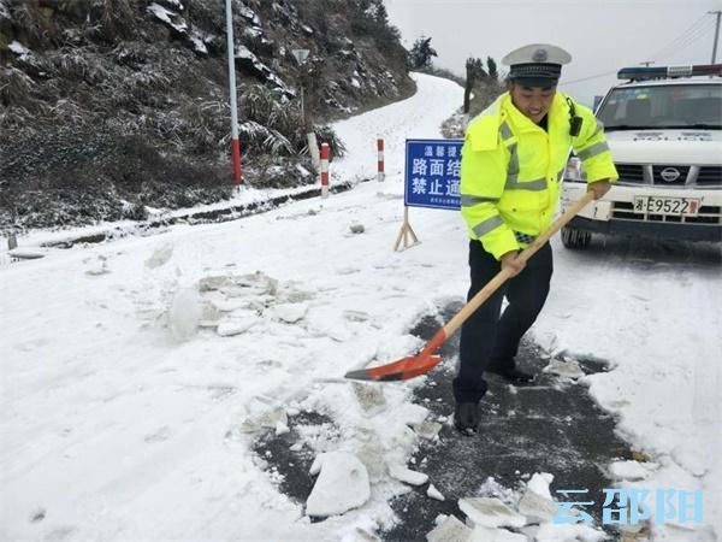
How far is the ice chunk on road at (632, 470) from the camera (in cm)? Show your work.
Edge pixels: (607, 467), (657, 467)
Real span ≈ 23.5 cm
Span in pixels = 657 − 607 = 50 px
Focal length ≈ 560 px
Depth = focal length × real span ÷ span in pixels = 560 × 23.5 ÷ 50 = 263.2 cm
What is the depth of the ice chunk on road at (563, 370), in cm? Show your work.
Edge pixels: (543, 369), (584, 373)
Real span ≈ 26.4 cm
Span in pixels = √((584 − 543)² + (373 − 369)²) = 41 px
Depth = focal length × real span ÷ span in pixels = 560 × 26.4 ÷ 41 = 360.6 cm
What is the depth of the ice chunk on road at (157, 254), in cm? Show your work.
Edge pixels: (171, 244), (148, 268)
Real span ≈ 32.2 cm
Span in pixels = √((171 − 148)² + (268 − 244)²) = 33 px
Depth = focal length × real span ÷ span in pixels = 560 × 32.2 ÷ 33 = 546.4 cm
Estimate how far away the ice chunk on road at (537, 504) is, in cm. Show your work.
Edge pixels: (519, 500), (555, 515)
Real span ≈ 16.5 cm
Span in pixels = √((555 − 519)² + (515 − 500)²) = 39 px
Depth = focal length × real span ÷ span in pixels = 560 × 16.5 ÷ 39 = 236.9 cm
